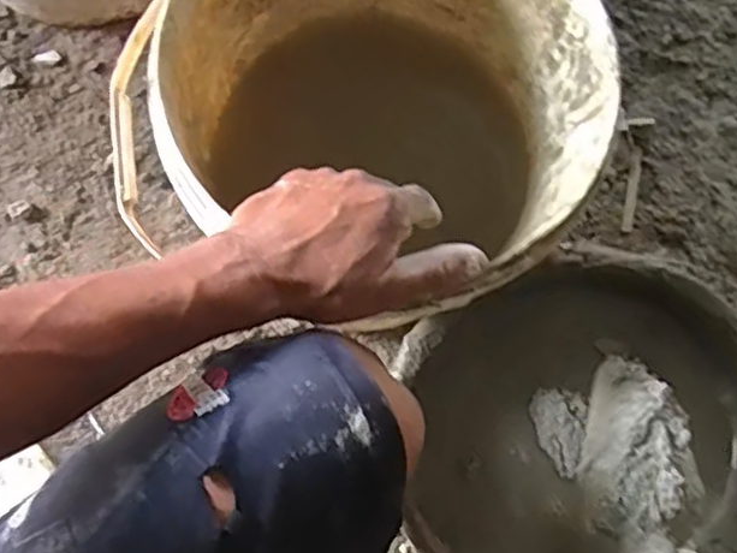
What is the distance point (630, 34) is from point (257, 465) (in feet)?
2.271

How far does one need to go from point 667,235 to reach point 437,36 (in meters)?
0.322

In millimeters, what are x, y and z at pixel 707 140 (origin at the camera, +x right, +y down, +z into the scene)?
(368, -149, 814)

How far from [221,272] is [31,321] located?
0.094m

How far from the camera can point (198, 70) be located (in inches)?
22.55

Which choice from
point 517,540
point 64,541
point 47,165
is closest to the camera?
point 64,541

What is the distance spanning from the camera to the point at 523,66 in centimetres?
61.6

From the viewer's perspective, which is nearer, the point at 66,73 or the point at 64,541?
the point at 64,541

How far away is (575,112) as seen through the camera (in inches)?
21.75

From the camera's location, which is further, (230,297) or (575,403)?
(575,403)

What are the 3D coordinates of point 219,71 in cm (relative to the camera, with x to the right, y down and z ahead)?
(-12.5, -17.1, 61.3)

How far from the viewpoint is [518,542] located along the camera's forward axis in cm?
57.1

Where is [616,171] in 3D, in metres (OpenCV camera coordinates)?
(0.264, -0.113, 0.801)

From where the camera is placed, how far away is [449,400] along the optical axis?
590 mm

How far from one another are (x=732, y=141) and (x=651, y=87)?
4.11 inches

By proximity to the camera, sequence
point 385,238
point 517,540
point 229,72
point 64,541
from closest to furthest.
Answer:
point 64,541, point 385,238, point 517,540, point 229,72

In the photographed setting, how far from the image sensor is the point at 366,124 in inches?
30.46

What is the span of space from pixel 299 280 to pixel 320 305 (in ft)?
0.061

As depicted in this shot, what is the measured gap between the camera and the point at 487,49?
2.135 ft

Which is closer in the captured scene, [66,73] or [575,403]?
[575,403]

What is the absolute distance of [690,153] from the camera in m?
0.809

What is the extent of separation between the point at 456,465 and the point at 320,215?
26.4 cm

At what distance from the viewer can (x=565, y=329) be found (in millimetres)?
589
